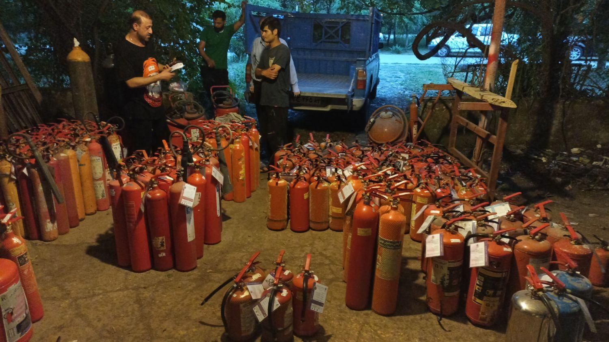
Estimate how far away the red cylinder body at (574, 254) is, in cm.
294.1
